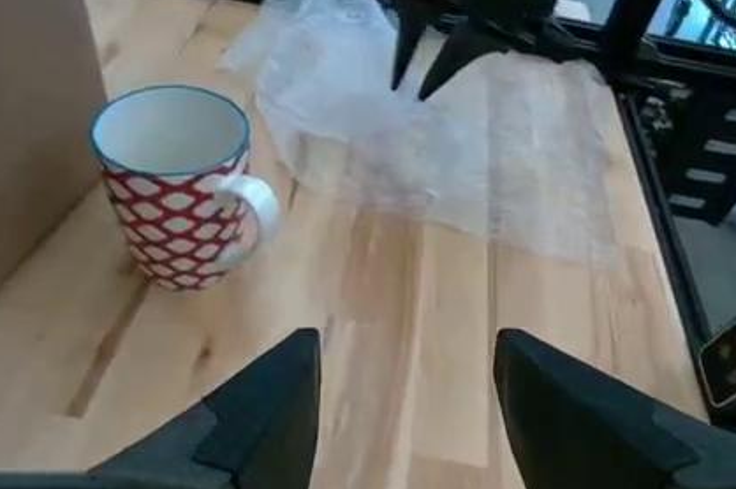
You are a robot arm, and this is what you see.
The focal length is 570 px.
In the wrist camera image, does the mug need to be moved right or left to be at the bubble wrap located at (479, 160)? Right
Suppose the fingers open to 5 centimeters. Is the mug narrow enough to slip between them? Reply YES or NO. NO
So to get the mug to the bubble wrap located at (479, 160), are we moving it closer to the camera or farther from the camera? Farther
